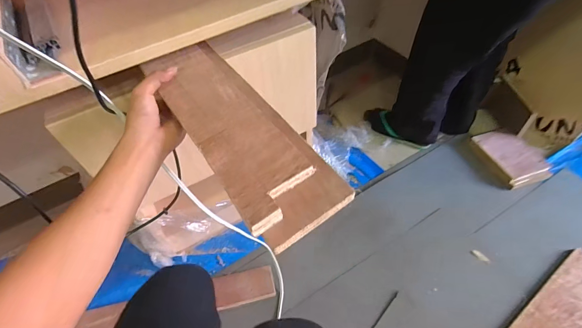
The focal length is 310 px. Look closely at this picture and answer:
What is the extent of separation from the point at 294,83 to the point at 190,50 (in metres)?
0.241

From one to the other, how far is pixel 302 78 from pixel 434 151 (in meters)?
0.604

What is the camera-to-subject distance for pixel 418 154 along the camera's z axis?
1.046 m

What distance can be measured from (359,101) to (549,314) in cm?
82.4

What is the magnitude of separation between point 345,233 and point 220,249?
364 millimetres

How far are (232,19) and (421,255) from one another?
75.6 centimetres

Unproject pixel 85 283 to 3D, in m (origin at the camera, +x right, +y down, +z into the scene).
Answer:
(-0.223, 0.130, 0.339)

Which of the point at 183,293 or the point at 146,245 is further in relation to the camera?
the point at 146,245

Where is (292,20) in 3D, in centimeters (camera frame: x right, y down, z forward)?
(0.2, -28.4, 61.6)

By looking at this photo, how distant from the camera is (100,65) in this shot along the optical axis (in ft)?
1.426

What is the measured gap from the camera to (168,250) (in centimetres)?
84.2

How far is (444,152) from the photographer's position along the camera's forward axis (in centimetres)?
104.3

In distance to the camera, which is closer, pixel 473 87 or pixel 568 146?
pixel 473 87

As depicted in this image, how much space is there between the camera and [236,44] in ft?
1.881

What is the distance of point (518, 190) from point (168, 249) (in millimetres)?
1035

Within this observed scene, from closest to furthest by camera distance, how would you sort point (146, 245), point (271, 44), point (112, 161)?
point (112, 161)
point (271, 44)
point (146, 245)

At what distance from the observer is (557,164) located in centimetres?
102.3

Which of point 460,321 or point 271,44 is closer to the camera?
point 271,44

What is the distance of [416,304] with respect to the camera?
79.0 centimetres

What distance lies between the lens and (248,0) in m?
0.562

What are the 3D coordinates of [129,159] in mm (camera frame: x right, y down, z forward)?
(-210, -6, 404)

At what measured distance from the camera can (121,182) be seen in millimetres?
389

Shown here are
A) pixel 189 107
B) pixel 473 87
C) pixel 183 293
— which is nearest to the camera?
pixel 189 107
